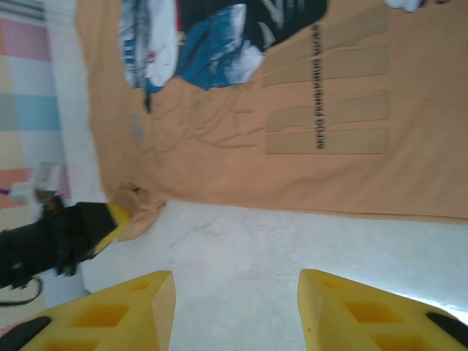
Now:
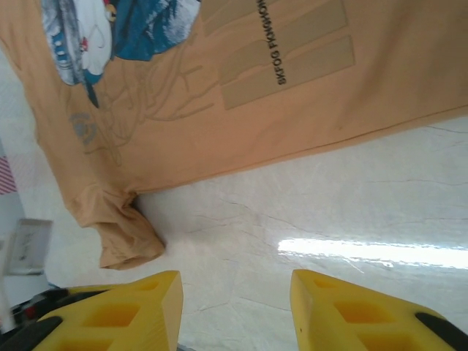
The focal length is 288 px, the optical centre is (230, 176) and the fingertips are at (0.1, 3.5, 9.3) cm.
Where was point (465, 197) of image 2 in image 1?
out of view
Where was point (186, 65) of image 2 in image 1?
[238, 105]
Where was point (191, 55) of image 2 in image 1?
[245, 98]
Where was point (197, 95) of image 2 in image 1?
[243, 133]
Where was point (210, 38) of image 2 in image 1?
[266, 90]
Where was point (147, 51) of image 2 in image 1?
[206, 82]
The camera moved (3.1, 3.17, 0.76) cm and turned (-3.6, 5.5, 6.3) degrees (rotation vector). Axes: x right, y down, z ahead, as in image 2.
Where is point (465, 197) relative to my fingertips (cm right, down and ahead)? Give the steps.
Match in image 1: out of view, so can't triangulate
Estimated depth ≈ 14.6 cm
Right of the camera = (x − centre x) × depth ÷ focal length = (465 − 230) × 14.6 ÷ 288 = 11.9 cm
Down from the camera = (y − centre y) × depth ÷ focal length = (197 − 176) × 14.6 ÷ 288 = 1.1 cm
From the fingertips = (right, down, depth) − fingertips = (11.9, 1.1, 14.6) − (0.1, 3.5, 9.3) = (11.8, -2.4, 5.3) cm
Between the fingers? no
